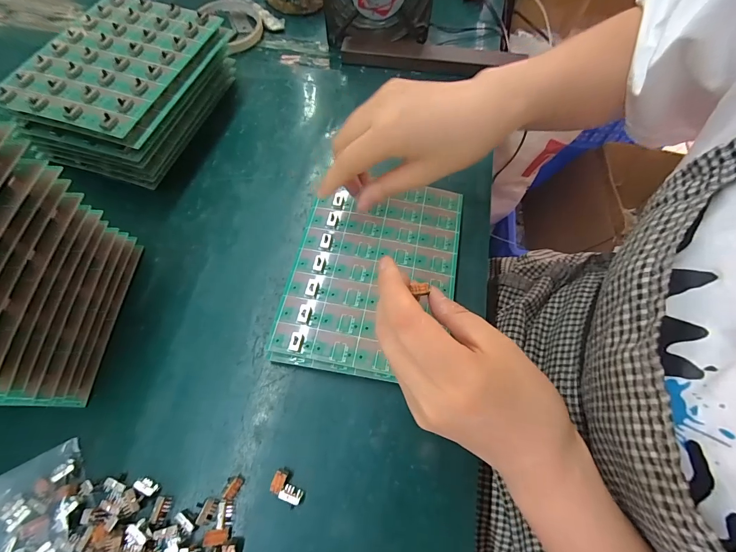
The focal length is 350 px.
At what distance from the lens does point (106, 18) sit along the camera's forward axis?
1.072ft

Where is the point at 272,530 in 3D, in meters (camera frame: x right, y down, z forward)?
(-0.057, 0.151, 0.208)

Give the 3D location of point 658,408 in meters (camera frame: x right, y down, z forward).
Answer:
(0.132, 0.060, 0.160)

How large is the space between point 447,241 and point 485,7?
360mm

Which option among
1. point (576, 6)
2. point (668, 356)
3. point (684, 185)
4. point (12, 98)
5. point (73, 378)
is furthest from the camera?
point (576, 6)

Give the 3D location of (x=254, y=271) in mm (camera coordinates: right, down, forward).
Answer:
(-93, -4, 287)

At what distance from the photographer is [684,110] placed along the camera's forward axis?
0.272 m

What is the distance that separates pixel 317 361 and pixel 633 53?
0.337m

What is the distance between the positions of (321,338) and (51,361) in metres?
0.163

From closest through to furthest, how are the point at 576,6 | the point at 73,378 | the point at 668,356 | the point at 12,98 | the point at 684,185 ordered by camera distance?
the point at 668,356
the point at 684,185
the point at 73,378
the point at 12,98
the point at 576,6

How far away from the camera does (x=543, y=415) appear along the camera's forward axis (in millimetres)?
168

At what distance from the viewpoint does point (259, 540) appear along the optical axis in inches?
8.11

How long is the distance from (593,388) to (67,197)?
355mm

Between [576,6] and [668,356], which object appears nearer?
[668,356]

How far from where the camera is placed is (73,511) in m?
0.205

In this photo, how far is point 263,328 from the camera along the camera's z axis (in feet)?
0.874

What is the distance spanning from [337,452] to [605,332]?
182 mm

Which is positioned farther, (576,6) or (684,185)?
(576,6)

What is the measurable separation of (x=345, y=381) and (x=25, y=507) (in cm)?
19.8

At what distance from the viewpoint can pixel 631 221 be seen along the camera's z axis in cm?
109.9

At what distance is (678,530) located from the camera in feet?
0.491

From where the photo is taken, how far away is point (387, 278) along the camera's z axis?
6.90 inches

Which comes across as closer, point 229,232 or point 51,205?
point 51,205
